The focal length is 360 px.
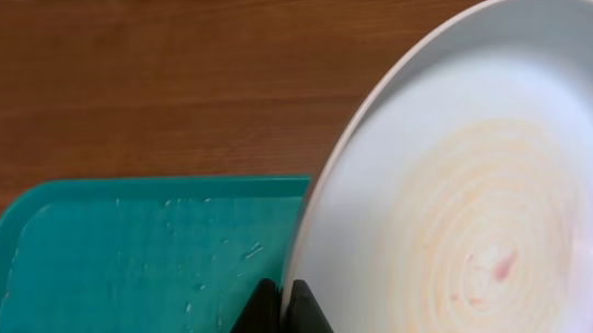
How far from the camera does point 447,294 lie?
0.125 m

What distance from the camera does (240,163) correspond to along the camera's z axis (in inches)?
13.56

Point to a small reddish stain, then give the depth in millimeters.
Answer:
(502,264), 131 millimeters

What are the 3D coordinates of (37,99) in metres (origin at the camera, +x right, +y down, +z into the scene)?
(-0.274, -0.070, 0.362)

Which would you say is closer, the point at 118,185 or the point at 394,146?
the point at 394,146

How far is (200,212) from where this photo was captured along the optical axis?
31.7 centimetres

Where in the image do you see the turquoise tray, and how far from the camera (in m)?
(128,270), 0.292 m

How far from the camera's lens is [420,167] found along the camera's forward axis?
11.9 centimetres

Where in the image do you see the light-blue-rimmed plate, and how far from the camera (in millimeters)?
[477,182], 126 millimeters

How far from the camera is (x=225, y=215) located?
31.8 cm

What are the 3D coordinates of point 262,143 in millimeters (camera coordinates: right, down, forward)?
(-34, -23, 355)

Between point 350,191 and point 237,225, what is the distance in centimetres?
22.1

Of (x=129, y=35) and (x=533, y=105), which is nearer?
(x=533, y=105)

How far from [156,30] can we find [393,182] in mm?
391

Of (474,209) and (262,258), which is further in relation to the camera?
(262,258)

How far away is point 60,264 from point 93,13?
0.299 metres

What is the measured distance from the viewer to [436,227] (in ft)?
0.402

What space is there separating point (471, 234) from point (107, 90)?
1.232 feet

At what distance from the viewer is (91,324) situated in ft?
0.891

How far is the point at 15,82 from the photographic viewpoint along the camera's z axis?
0.369 meters
